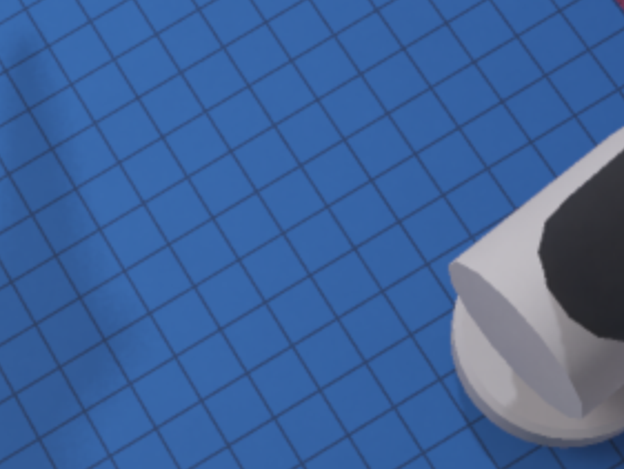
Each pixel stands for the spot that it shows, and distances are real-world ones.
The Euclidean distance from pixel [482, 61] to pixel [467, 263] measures 22 centimeters.
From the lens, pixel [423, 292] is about 69 centimeters away.
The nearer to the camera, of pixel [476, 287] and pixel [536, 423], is pixel [476, 287].
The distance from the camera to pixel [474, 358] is 65 centimeters.
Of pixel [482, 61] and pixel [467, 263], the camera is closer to pixel [467, 263].
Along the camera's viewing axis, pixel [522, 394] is 64 centimeters out.
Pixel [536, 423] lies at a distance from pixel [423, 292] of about 10 centimeters.
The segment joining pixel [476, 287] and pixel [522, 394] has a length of 11 centimeters.
